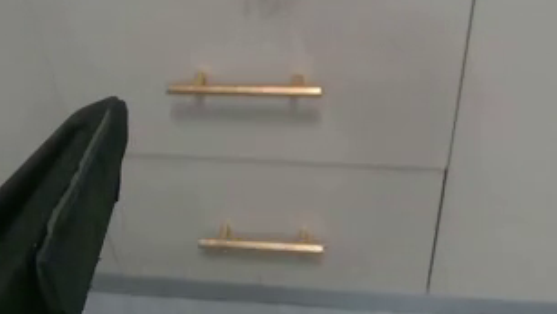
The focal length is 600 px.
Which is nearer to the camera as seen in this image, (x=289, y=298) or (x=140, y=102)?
(x=140, y=102)

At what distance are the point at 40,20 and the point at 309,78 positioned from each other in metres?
0.28

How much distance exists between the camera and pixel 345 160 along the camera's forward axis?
0.71 m

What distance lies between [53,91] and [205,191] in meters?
0.22

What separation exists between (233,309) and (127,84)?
39.7 cm

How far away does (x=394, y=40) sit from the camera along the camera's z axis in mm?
592

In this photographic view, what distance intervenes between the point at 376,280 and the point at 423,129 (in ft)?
0.95

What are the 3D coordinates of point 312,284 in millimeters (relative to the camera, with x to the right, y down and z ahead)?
(52, 188, 892)

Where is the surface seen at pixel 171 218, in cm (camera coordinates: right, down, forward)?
(-14.4, 8.3, 82.1)

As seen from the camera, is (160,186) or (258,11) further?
(160,186)

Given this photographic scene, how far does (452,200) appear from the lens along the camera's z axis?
2.437 feet

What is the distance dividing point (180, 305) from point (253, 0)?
51.7cm

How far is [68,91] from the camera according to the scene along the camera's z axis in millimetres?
680

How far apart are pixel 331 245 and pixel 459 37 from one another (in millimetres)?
354

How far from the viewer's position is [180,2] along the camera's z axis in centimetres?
58.3

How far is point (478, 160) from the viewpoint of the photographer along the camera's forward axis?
69.4 cm

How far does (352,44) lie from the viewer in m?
0.60

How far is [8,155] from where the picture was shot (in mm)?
766

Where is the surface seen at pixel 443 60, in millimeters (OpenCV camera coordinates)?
(171, -100, 602)

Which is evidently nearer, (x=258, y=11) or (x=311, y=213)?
(x=258, y=11)

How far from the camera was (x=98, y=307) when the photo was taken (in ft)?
3.02
